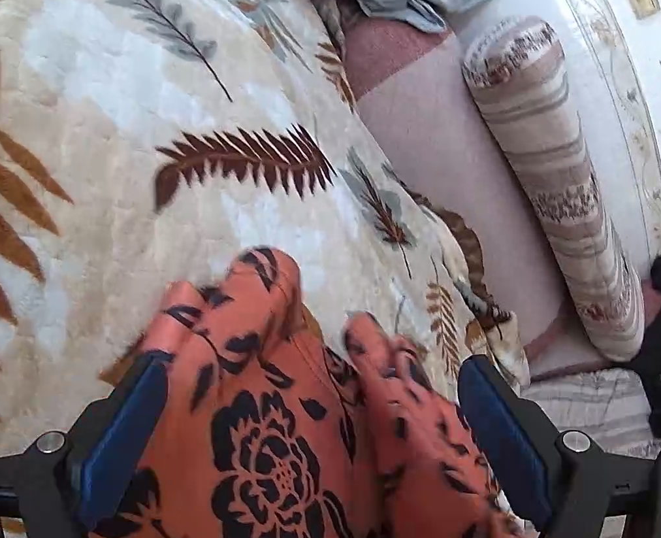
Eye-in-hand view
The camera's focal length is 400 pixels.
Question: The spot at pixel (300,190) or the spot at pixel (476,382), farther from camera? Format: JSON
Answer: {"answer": "spot at pixel (300,190)"}

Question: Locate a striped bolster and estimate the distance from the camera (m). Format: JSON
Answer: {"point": [554, 180], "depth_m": 0.536}

